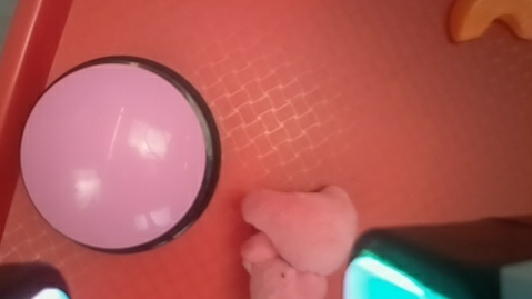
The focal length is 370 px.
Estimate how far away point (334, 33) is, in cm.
18.3
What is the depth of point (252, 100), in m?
0.179
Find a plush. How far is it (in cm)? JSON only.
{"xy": [301, 243], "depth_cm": 14.6}
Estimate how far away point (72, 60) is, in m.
0.172
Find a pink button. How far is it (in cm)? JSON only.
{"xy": [120, 157], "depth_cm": 14.3}
